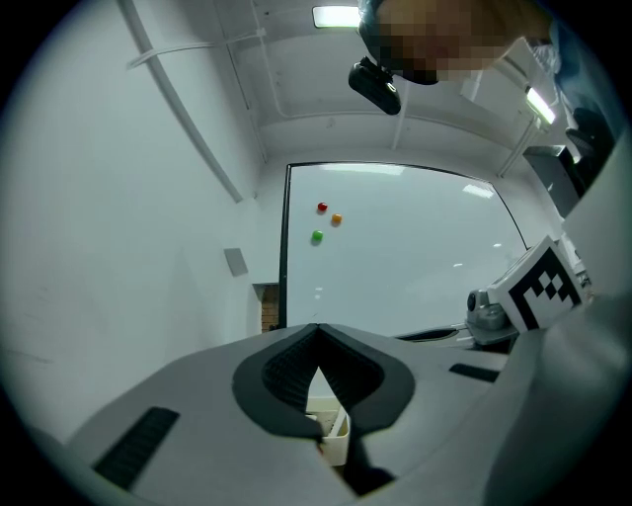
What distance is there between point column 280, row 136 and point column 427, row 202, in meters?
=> The 3D distance between point column 280, row 136 and point column 427, row 202 comes to 1.773 m.
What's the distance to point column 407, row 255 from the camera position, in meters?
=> Seen from the camera, point column 407, row 255 lies at a depth of 0.363 m.
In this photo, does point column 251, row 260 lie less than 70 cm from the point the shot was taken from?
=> no
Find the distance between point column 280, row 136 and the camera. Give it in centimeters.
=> The range from the camera to point column 280, row 136 is 147.3 cm.
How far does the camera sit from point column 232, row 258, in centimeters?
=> Seen from the camera, point column 232, row 258 lies at a depth of 98.1 cm.
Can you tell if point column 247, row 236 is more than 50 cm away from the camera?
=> yes
